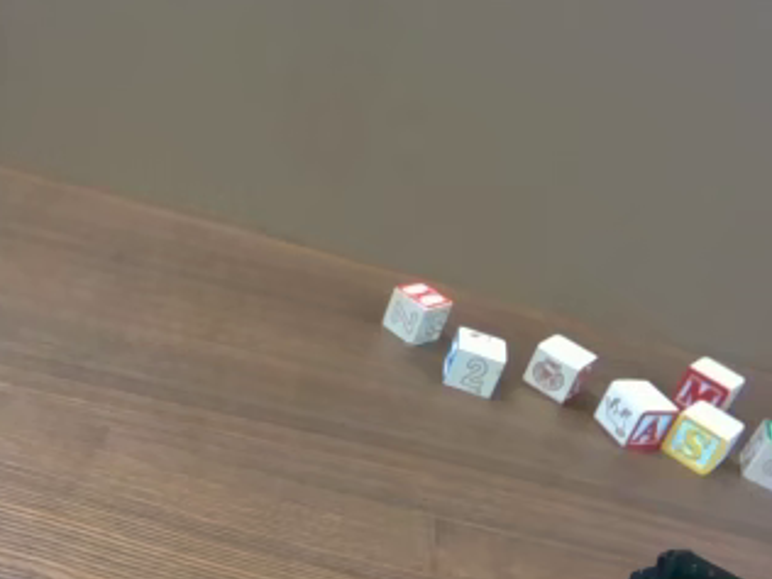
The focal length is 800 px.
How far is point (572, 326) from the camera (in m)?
0.63
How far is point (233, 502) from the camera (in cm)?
36.5
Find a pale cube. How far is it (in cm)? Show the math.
Pixel: (475, 360)
Edge pixels: (447, 353), (503, 371)
Apparent size = √((503 − 447)² + (371 − 353)²) = 59 px
Actual size ≈ 3.6 cm
Depth = focal length × actual size / apparent size = 800 × 3.6 / 59 = 48.8 cm
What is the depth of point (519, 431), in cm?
47.4
